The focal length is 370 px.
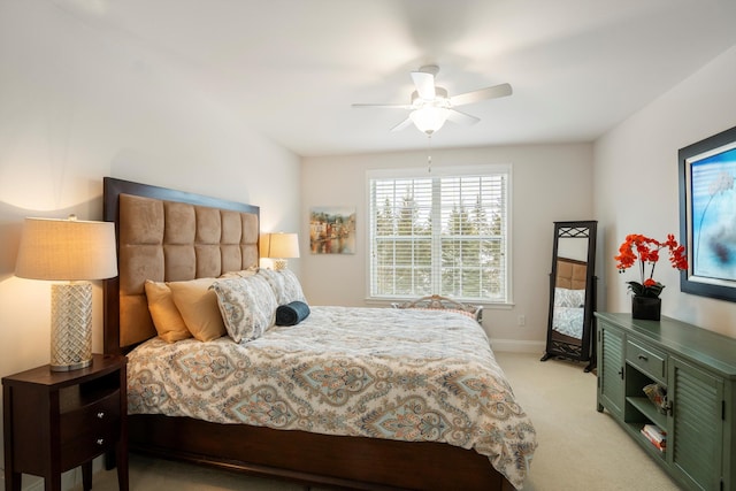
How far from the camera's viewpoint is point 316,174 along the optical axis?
205 inches

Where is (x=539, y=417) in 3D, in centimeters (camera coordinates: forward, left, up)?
(293, -135, -136)

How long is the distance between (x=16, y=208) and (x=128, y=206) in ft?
1.73

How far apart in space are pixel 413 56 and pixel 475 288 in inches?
123

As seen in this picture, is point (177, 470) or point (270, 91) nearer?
point (177, 470)

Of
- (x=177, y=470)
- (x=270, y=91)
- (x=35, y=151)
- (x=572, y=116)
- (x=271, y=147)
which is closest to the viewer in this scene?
(x=35, y=151)

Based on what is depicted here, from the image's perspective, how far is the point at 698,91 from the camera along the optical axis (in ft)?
8.68

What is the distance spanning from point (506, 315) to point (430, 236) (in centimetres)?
137

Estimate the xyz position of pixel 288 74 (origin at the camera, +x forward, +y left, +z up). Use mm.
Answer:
(2719, 582, 1249)

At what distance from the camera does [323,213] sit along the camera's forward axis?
16.9 ft

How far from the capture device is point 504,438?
1.73 metres

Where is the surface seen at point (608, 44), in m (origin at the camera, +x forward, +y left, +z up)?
(2.32, -1.50, 1.25)

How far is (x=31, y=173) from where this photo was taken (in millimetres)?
1896

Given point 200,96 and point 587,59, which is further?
point 200,96

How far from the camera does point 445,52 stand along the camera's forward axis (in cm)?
240

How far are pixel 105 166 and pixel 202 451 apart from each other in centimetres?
181

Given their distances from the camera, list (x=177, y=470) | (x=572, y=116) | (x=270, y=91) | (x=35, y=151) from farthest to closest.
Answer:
1. (x=572, y=116)
2. (x=270, y=91)
3. (x=177, y=470)
4. (x=35, y=151)

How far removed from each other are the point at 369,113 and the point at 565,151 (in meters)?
2.60

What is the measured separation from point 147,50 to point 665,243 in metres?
3.90

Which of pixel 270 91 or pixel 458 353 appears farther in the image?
pixel 270 91

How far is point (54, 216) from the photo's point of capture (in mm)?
2010

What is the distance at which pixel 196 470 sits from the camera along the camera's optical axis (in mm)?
2260

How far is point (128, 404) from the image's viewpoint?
2186 millimetres
